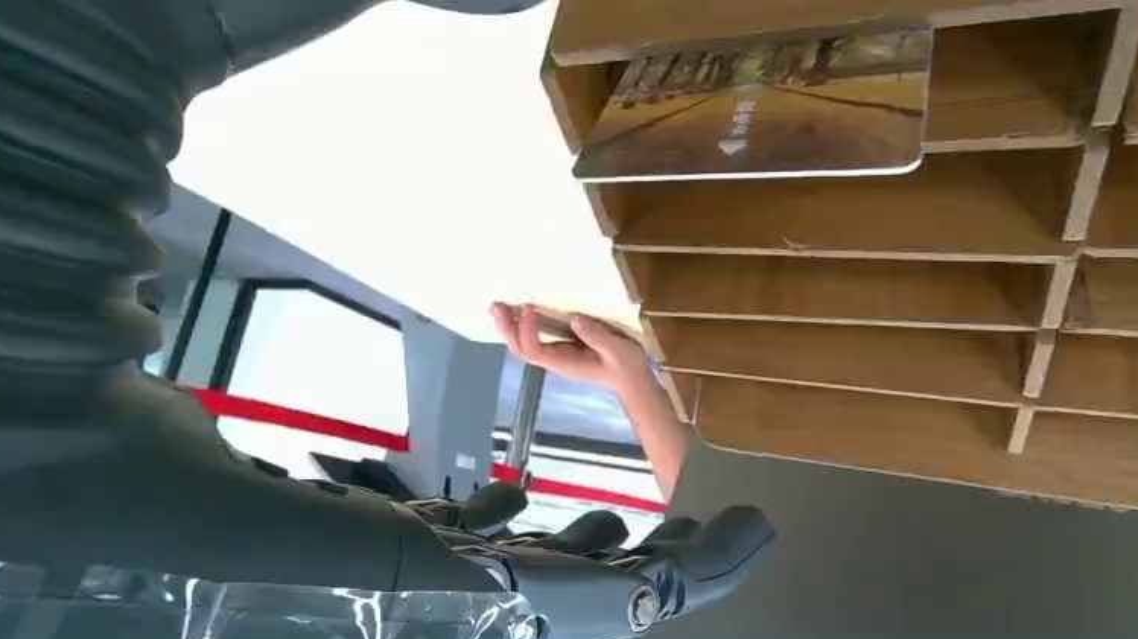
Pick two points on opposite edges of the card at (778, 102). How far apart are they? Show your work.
Actual span ≈ 5.4 cm
Edges: (603, 107), (926, 99)
Span in the image = sqrt((926 - 603)^2 + (107 - 99)^2) = 323 px
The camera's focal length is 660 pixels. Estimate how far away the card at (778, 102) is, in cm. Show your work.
Depth = focal length * actual span / span in the image = 660 * 5.4 / 323 = 11.0 cm
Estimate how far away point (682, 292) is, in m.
0.188
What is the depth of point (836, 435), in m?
0.208
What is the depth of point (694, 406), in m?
0.226
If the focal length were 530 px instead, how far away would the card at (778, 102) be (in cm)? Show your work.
Depth = focal length * actual span / span in the image = 530 * 5.4 / 323 = 8.9 cm
